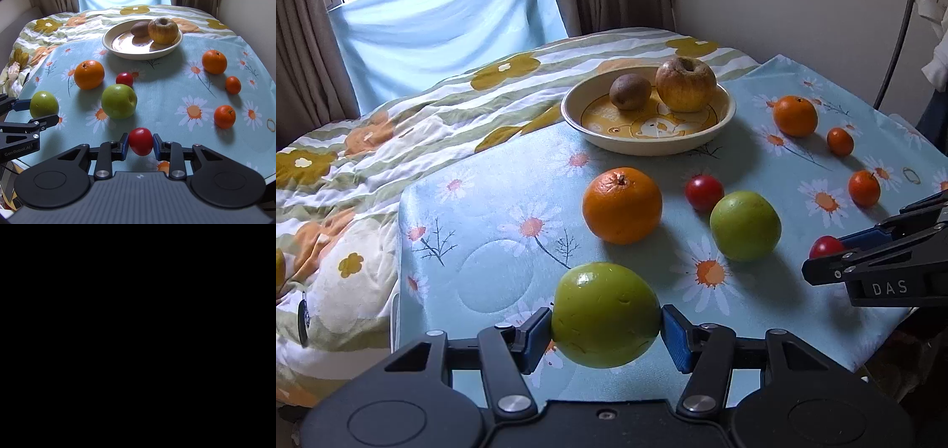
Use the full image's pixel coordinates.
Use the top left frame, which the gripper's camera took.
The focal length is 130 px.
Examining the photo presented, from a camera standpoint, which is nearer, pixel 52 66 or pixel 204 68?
pixel 204 68

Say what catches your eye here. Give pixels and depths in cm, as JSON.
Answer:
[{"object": "red tomato", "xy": [141, 141], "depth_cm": 12.9}]

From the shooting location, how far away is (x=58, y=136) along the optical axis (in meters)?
0.196

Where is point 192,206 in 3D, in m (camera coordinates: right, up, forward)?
(0.020, -0.038, 0.034)

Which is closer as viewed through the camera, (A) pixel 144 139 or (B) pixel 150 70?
(A) pixel 144 139

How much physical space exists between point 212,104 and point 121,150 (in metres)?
0.187

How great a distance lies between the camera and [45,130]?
0.203m

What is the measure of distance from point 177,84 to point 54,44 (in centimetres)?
103.2

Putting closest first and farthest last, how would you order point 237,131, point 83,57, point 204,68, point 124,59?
1. point 237,131
2. point 204,68
3. point 124,59
4. point 83,57

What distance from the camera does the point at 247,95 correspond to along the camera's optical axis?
0.208 meters

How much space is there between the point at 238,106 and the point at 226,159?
19.9cm

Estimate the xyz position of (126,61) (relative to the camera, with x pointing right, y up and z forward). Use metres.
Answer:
(-0.031, 0.101, 0.277)

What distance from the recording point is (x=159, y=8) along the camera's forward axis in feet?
2.925

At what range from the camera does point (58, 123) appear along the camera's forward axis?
21.0 centimetres

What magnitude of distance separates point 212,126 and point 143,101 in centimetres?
12.5

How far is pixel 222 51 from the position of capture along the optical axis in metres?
0.287

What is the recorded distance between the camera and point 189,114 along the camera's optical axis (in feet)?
0.658

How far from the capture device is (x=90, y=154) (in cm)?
8.8
